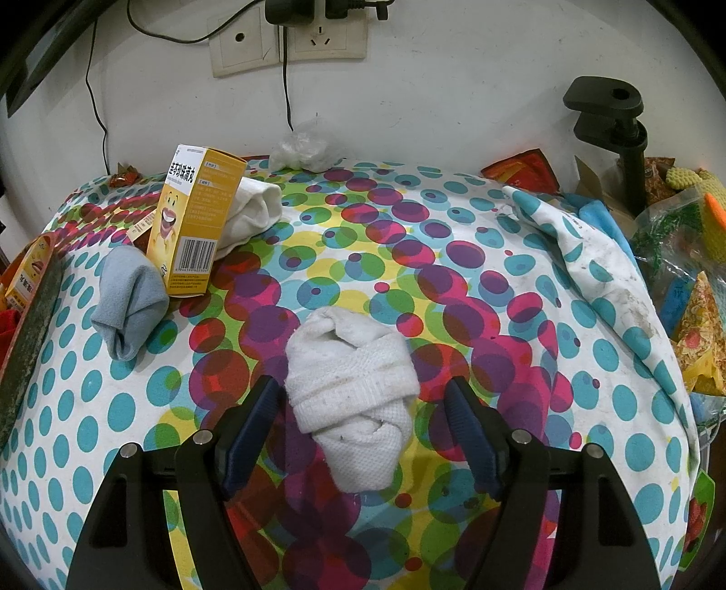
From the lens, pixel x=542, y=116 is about 0.190 m away.
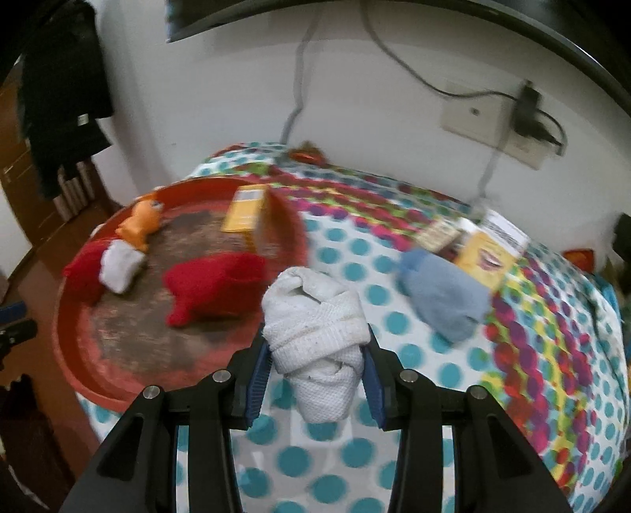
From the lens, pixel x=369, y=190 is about 0.358 m away.
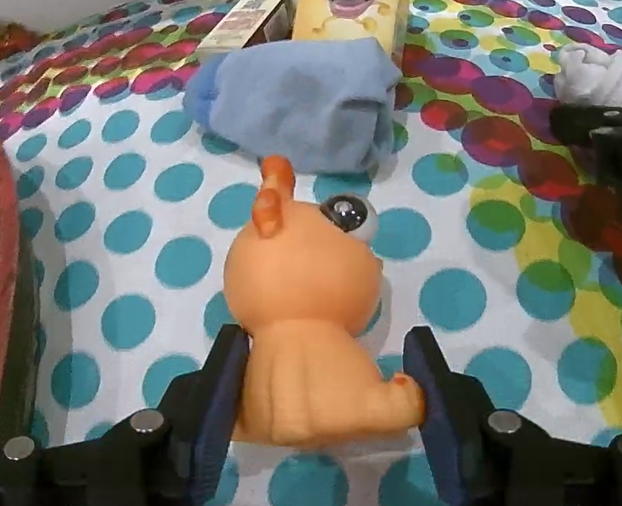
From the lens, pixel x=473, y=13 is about 0.253 m away.
